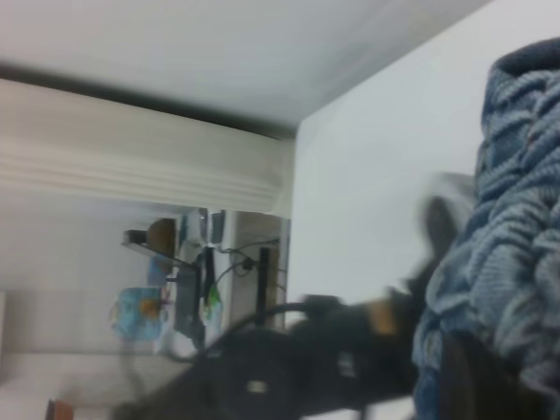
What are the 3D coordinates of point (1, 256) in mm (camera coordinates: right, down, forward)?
(-1244, 208, 2631)

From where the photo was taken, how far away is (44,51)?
2.722ft

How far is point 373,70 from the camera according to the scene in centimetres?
76.2

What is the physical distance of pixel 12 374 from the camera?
268.6cm

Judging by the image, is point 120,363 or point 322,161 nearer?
point 322,161

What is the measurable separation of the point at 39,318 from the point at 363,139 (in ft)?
7.892

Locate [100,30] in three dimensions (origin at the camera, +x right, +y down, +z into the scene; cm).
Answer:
(-22.8, -22.9, 75.0)

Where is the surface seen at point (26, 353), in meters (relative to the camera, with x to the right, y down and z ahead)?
(-1.164, 0.660, 2.700)

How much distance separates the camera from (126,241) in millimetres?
2434

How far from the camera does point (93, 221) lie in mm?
2740

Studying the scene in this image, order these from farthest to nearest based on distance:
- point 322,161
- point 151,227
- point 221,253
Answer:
point 151,227
point 221,253
point 322,161

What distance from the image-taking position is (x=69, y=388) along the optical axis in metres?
2.782

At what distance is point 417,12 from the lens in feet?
2.096

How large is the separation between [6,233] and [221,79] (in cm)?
210.7

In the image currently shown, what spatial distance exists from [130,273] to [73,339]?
0.404m

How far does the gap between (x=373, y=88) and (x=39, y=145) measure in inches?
19.15

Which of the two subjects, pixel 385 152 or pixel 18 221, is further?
pixel 18 221

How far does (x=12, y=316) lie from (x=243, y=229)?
1.535 meters

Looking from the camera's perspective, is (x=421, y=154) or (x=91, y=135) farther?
(x=91, y=135)

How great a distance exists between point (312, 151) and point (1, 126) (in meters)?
0.447

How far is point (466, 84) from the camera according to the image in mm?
540

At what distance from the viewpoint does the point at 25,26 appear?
2.487 feet

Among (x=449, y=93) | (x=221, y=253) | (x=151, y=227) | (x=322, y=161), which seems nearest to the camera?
(x=449, y=93)
